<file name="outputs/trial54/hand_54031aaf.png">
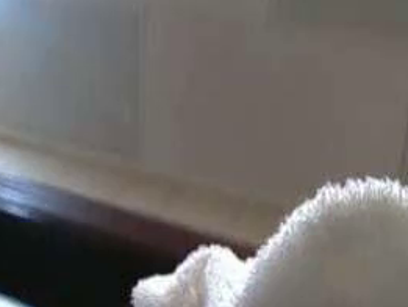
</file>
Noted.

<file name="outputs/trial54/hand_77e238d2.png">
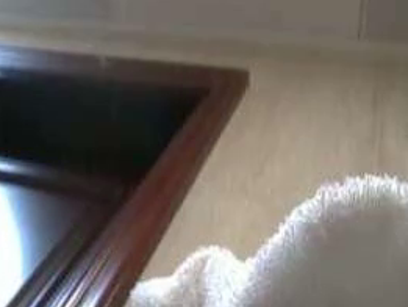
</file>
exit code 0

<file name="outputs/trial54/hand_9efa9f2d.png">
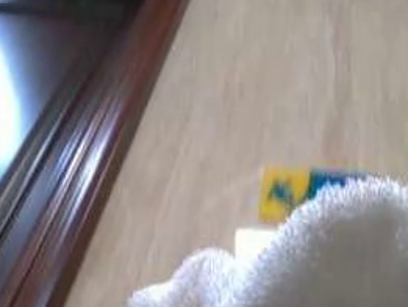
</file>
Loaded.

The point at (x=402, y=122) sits 62 cm from the camera.
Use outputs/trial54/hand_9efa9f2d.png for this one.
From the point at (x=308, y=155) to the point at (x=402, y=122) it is 13 cm.
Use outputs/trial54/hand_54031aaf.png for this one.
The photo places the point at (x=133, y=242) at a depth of 101 cm.
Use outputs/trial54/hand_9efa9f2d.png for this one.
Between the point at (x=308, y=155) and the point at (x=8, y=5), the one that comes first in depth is the point at (x=308, y=155).
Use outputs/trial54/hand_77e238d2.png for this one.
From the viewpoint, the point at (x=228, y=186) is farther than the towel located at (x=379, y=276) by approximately 61 cm.
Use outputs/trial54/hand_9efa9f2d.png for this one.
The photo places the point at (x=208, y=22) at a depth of 81 cm.
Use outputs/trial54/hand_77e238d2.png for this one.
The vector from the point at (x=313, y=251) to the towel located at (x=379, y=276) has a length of 2 cm.
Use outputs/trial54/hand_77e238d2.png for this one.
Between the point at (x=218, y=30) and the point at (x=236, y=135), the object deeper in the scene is the point at (x=218, y=30).
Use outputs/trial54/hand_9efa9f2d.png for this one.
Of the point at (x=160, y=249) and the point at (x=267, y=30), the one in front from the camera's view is the point at (x=160, y=249).
